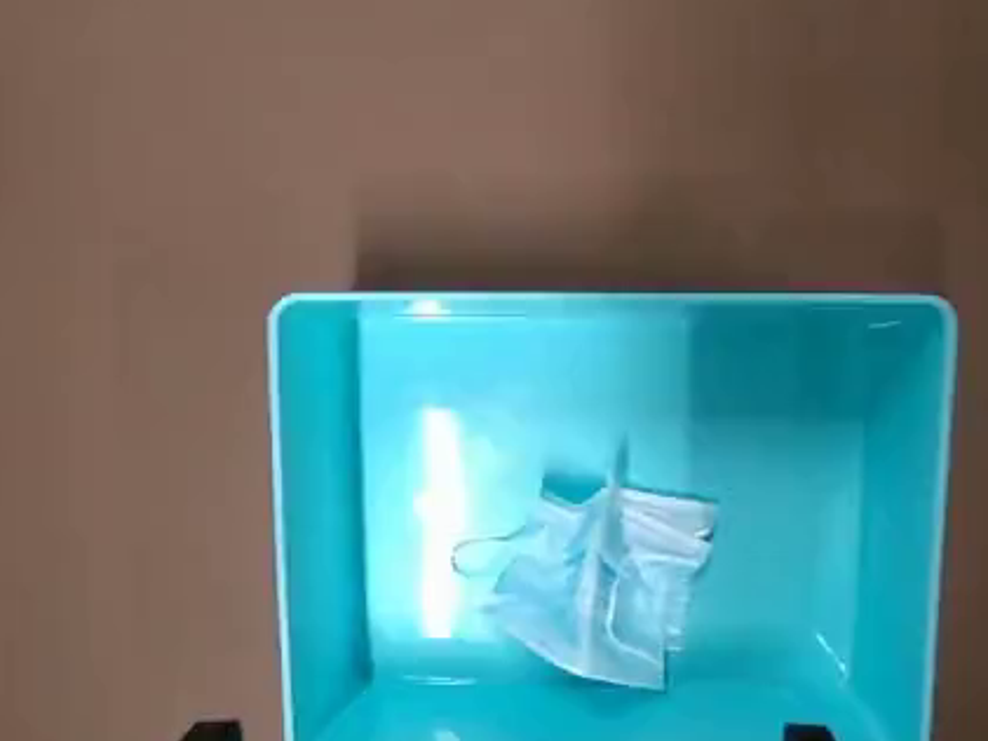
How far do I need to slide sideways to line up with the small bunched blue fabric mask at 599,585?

Approximately 20 mm right.

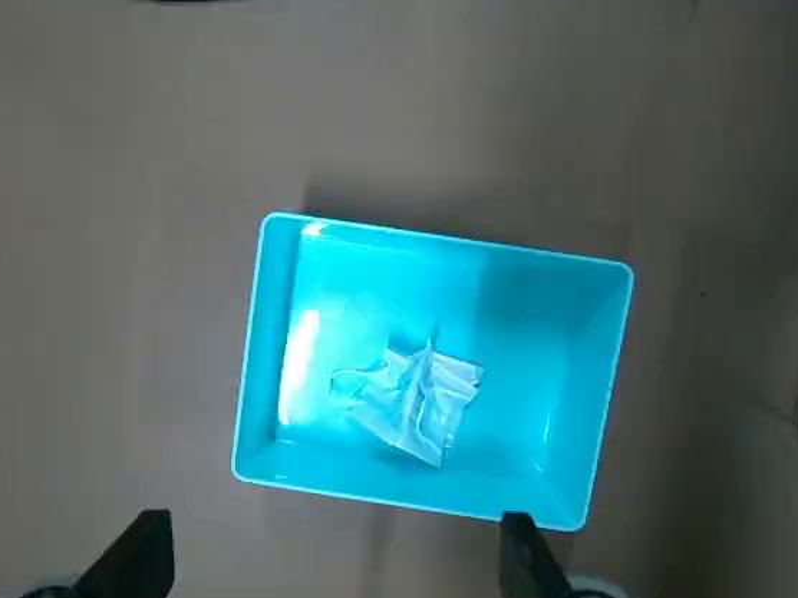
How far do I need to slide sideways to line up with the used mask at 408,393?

Approximately 39 mm right.

